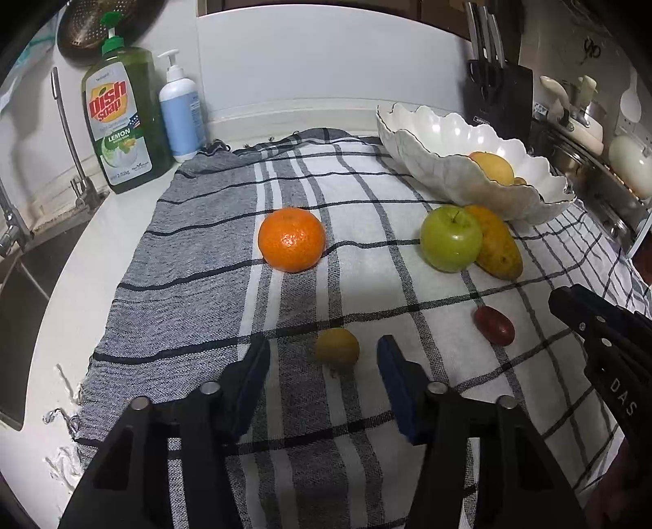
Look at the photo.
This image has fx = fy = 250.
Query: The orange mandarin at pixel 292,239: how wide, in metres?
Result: Just about 0.045 metres.
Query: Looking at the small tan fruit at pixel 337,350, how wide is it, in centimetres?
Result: I'd put it at 2.3 centimetres.
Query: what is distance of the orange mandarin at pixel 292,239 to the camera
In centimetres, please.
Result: About 15.3 centimetres.
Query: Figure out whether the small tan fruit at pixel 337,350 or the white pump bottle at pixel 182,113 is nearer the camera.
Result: I'd say the small tan fruit.
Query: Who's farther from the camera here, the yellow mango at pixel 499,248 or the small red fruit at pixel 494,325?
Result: The yellow mango is the more distant one.
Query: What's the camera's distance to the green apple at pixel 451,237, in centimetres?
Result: The green apple at pixel 451,237 sits about 15.2 centimetres away.
